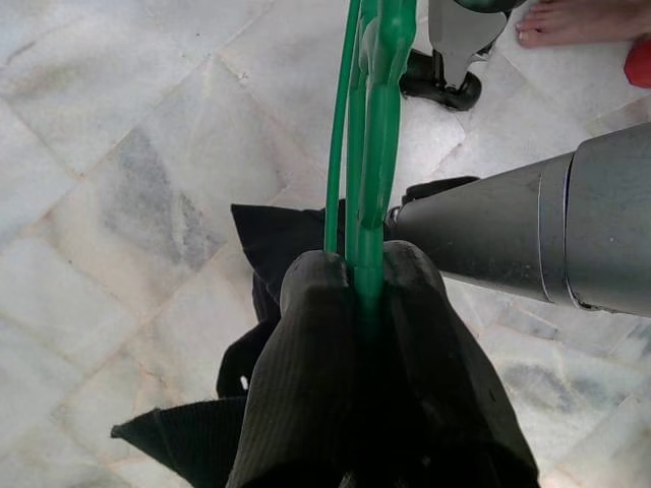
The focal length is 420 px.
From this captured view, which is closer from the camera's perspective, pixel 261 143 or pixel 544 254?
pixel 544 254

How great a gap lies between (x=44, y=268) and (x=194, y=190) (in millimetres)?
294

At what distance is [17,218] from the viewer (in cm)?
68.5

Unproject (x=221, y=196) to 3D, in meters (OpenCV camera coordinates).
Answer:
(-0.180, -0.079, 0.696)

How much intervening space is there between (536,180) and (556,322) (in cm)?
65.3

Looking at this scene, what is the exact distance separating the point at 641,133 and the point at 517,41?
610 millimetres

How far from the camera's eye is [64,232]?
69.2cm

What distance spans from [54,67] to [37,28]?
0.06 m

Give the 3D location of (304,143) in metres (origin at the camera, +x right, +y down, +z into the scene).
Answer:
(-0.038, -0.166, 0.688)

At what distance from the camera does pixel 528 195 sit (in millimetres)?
221

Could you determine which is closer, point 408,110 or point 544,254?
point 544,254

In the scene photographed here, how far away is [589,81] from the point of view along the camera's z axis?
704mm

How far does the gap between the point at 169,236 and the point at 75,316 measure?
0.724 feet

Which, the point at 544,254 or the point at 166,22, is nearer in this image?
the point at 544,254

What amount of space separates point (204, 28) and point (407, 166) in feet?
1.31

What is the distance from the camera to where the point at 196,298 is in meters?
0.72

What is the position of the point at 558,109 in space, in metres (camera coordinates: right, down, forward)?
(0.403, -0.233, 0.706)

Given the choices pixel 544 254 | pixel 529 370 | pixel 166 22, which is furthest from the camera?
pixel 529 370

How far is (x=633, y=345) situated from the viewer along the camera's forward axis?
2.558 ft

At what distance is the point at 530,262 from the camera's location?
0.21 meters

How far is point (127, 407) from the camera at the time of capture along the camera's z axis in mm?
741

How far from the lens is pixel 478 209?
249 millimetres

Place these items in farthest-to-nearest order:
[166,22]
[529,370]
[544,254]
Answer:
[529,370]
[166,22]
[544,254]
